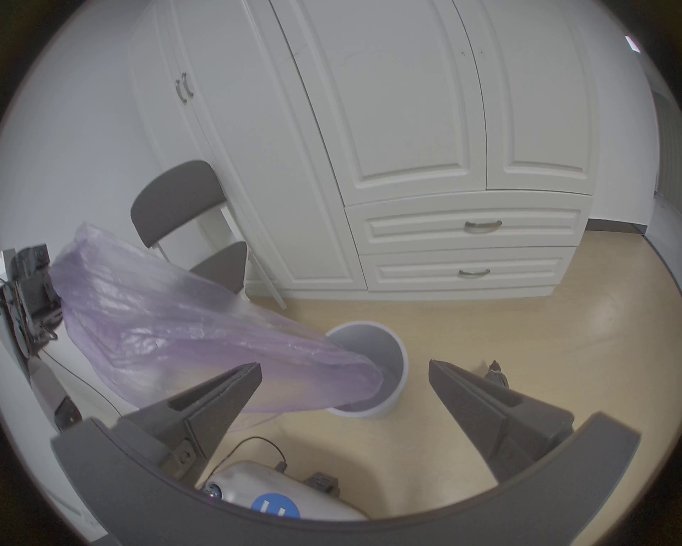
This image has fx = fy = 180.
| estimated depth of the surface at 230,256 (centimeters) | 54.6 |
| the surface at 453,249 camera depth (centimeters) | 52.2 |
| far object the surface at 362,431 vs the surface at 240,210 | surface at 240,210 |
